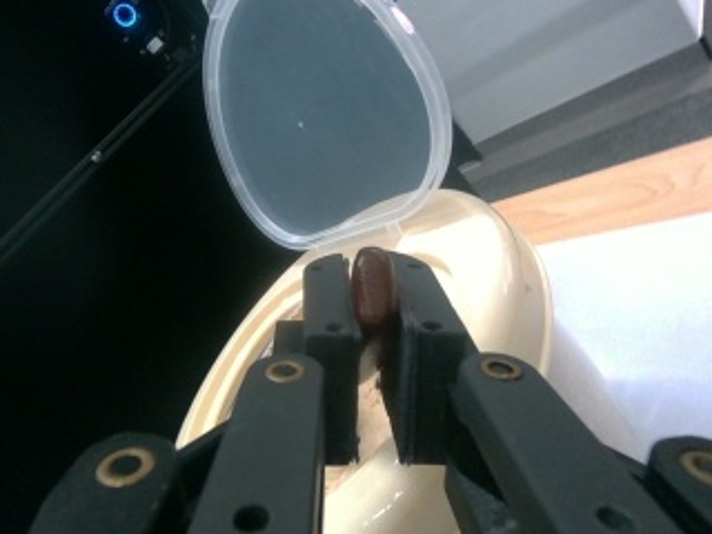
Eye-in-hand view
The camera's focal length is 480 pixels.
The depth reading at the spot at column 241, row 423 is 6 centimeters.
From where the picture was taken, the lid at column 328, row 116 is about 22 centimeters away.
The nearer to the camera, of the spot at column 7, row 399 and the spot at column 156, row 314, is the spot at column 7, row 399.
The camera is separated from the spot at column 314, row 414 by 6 centimeters.
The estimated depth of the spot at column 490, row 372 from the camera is 7 centimeters.
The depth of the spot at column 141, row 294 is 116 centimeters.
